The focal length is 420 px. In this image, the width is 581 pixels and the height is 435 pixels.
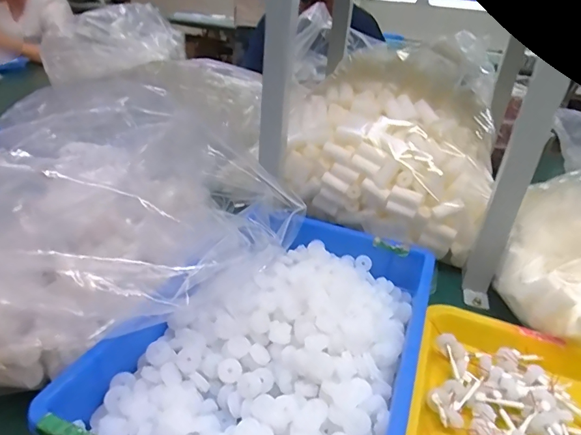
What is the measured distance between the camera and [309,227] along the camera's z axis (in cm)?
56.3

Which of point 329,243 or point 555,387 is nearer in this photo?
point 555,387

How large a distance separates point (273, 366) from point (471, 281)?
0.31 meters

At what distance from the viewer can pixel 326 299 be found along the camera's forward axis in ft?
1.33

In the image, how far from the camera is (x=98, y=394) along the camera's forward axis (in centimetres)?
33.9

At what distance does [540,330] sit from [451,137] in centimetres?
27.4

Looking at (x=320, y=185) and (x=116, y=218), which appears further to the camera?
(x=320, y=185)

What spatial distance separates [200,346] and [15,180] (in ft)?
0.71

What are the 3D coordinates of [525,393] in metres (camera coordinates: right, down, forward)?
(0.212, 0.159, 0.379)

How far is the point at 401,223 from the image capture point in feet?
1.90

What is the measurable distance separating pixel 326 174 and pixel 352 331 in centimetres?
26.3

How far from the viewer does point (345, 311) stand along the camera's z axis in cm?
40.5

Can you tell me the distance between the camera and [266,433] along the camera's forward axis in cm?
32.5

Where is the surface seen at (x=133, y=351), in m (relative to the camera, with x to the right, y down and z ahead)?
(-0.136, 0.117, 0.366)

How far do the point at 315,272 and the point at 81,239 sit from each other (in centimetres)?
24.9

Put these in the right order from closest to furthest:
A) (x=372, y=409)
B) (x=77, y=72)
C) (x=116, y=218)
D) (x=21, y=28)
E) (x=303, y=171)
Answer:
(x=372, y=409) < (x=116, y=218) < (x=303, y=171) < (x=77, y=72) < (x=21, y=28)

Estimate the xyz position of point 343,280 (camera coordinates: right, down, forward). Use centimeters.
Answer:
(5.6, 6.7, 44.7)

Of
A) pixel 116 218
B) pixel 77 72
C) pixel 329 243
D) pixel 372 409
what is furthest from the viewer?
pixel 77 72

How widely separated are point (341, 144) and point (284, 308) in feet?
0.90

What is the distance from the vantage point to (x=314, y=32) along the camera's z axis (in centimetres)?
84.3

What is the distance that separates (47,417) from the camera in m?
0.28

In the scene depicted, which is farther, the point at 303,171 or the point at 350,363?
the point at 303,171

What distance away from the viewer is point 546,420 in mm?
350
